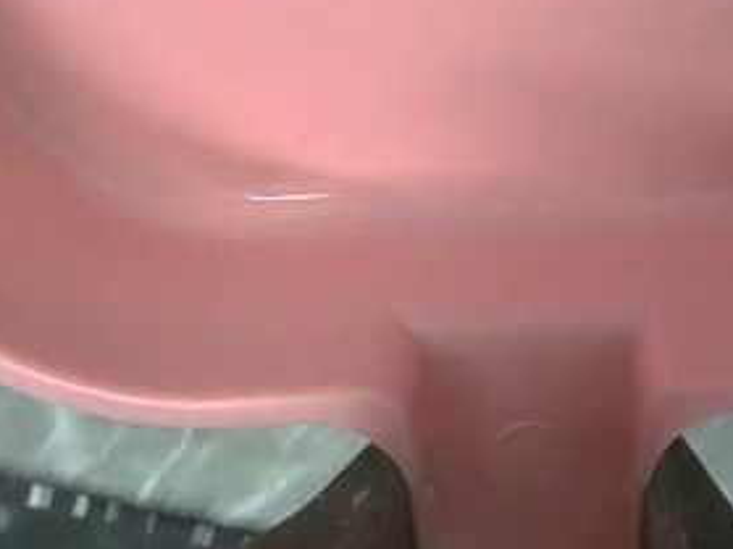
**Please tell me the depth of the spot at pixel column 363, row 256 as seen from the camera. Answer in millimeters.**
127 mm

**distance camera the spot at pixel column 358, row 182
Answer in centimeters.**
13.1 cm

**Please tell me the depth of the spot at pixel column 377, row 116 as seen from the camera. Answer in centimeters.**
12.7 cm

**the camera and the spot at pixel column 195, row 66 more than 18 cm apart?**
no

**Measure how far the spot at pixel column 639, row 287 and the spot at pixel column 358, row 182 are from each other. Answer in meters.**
0.034 m

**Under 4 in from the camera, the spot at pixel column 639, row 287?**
no

